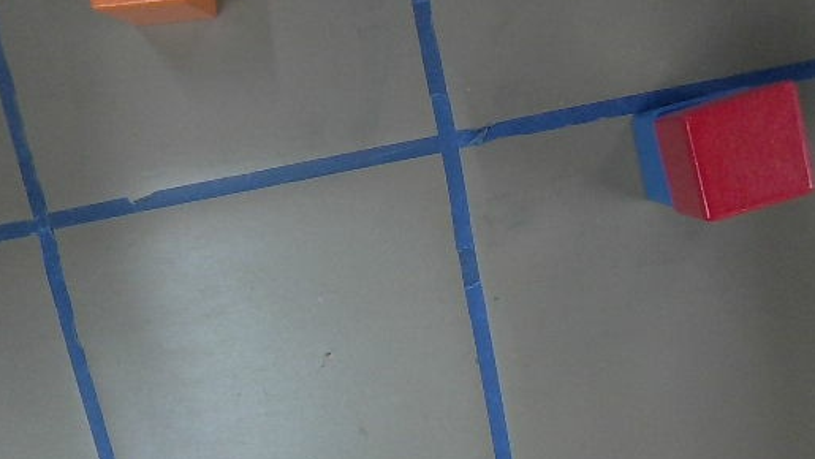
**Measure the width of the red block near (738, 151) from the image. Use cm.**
Around 6.2 centimetres across.

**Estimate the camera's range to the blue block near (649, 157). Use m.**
Somewhere near 0.390 metres.

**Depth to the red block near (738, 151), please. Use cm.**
Close to 32.0 centimetres.

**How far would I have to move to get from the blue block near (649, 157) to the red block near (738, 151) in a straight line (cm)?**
Somewhere around 7.3 centimetres.

